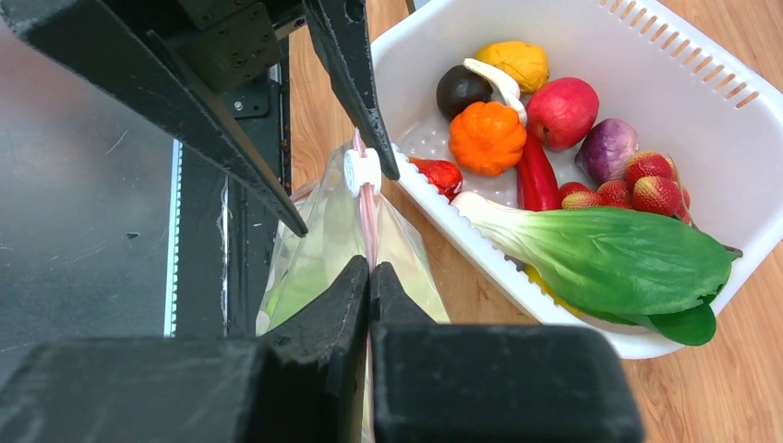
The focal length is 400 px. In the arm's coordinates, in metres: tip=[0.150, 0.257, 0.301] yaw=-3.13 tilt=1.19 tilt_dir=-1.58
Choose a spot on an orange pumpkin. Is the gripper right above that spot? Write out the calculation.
Orange pumpkin: at (487, 134)
Where the gripper would land: (375, 319)
Error right in the picture ≈ 0.114 m
Error up in the picture ≈ 0.179 m
Picture right, in the arm's axes = (cos(yaw), sin(yaw)) = (cos(-3.13), sin(-3.13)) = (-1.000, -0.012)
Picture up, in the arm's axes = (-sin(yaw), cos(yaw)) = (0.012, -1.000)
Move = error right × picture right + error up × picture up = 0.114 × (-1.000, -0.012) + 0.179 × (0.012, -1.000) = (-0.112, -0.180) m
Goal = tip + move = (0.150, 0.257) + (-0.112, -0.180) = (0.038, 0.077) m
Length of the move = √((-0.112)² + (-0.180)²) = 0.212 m
Lined up (within 0.02 m)? 0.212 ≥ 0.02, so no
